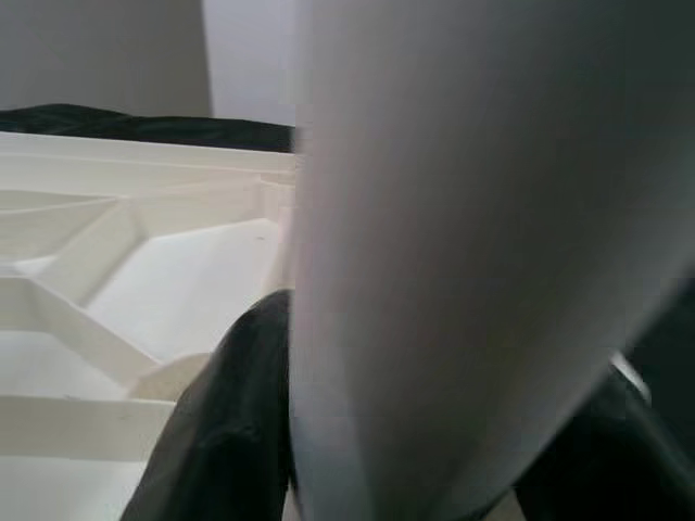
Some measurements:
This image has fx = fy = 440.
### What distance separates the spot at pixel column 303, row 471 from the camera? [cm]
6 centimetres.

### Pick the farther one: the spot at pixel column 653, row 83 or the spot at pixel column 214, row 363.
The spot at pixel column 214, row 363 lies farther out.

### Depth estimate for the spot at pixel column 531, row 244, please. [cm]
Roughly 5 centimetres.

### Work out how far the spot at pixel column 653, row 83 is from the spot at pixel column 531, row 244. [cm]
Straight line: 2 centimetres.

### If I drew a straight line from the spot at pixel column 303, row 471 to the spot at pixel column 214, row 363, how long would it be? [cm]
It's about 2 centimetres.

